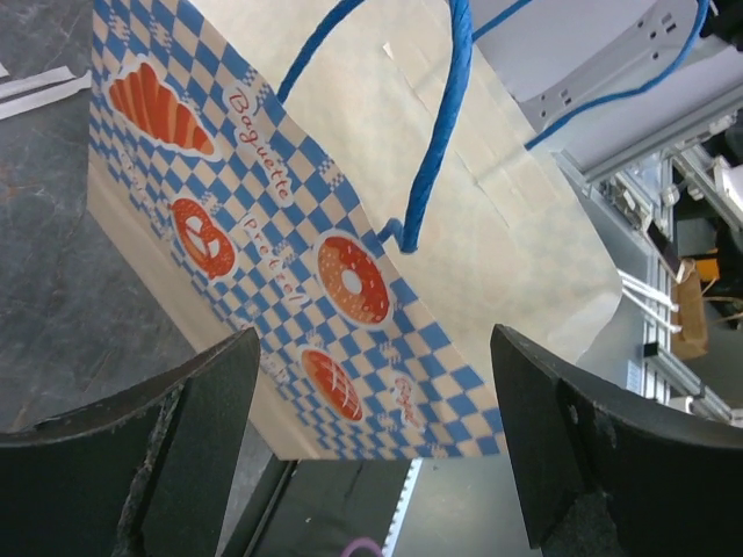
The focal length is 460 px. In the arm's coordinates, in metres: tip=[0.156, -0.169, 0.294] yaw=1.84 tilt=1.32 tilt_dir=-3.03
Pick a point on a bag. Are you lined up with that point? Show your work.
Bag: pixel (221, 200)
Spot straight below the gripper: (199, 416)
Error right in the picture ≈ -0.039 m (measured in the arm's xy plane; from this camera angle, the point appears right of the landing spot)
Error up in the picture ≈ 0.092 m
Picture right, in the arm's axes = (cos(yaw), sin(yaw)) = (cos(1.84), sin(1.84)) = (-0.266, 0.964)
Picture up, in the arm's axes = (-sin(yaw), cos(yaw)) = (-0.964, -0.266)
Move = error right × picture right + error up × picture up = -0.039 × (-0.266, 0.964) + 0.092 × (-0.964, -0.266) = (-0.078, -0.062) m
Goal = tip + move = (0.156, -0.169) + (-0.078, -0.062) = (0.078, -0.231) m
Length of the move = √((-0.078)² + (-0.062)²) = 0.100 m
Lined up (within 0.02 m)? 0.100 ≥ 0.02, so no
